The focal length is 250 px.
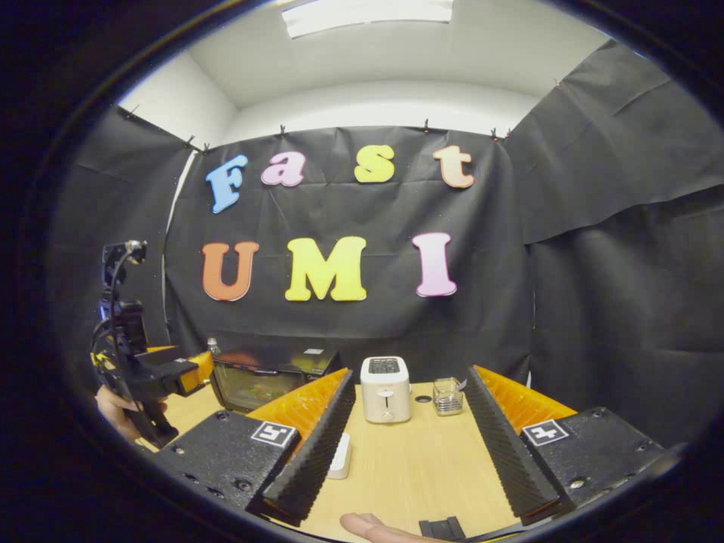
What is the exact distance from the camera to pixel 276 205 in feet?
3.546

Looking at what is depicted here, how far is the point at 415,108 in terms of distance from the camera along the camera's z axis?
44.48 inches

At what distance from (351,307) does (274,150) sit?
40.28 inches

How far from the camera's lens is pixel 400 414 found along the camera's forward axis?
0.547 metres

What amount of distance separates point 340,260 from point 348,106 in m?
1.110

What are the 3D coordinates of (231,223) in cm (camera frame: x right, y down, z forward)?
(-65.6, -26.5, 105.3)

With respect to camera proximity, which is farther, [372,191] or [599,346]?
[372,191]

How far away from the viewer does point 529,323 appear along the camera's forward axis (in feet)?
2.856

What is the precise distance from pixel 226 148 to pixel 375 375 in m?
1.502

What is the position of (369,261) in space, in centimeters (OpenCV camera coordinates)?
(3.2, -4.8, 101.5)

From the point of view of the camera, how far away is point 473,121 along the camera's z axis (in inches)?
42.27

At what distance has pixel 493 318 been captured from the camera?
0.910 metres

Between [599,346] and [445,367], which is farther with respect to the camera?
[445,367]

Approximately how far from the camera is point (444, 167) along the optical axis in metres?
1.027

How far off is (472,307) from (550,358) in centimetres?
43.3

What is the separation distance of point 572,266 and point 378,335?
2.662 feet

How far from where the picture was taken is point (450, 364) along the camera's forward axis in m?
0.915

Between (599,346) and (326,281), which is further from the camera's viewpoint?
(326,281)

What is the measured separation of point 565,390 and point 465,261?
0.759 metres

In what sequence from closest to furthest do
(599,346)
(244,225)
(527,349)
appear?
1. (599,346)
2. (527,349)
3. (244,225)

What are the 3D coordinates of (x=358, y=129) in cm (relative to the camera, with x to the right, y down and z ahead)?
(-5.3, -86.1, 109.3)

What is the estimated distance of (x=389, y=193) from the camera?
1.047 metres

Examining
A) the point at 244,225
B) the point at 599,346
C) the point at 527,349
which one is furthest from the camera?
the point at 244,225
